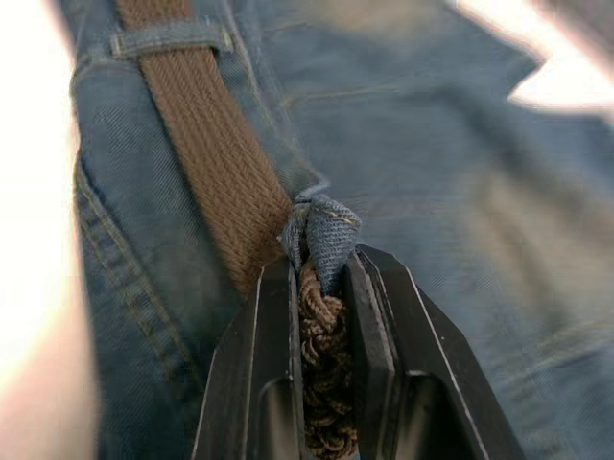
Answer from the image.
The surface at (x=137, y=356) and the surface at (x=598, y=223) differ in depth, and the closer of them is the surface at (x=137, y=356).
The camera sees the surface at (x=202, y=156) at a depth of 11.4 centimeters.
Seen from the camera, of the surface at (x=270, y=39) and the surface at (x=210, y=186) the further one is the surface at (x=270, y=39).
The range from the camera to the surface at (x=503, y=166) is 18.1 centimeters.
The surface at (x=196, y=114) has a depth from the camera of 12.2 centimeters.
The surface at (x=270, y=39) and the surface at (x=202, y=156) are 8.4 centimeters apart.
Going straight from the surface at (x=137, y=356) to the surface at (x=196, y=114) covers 7.6 centimeters.
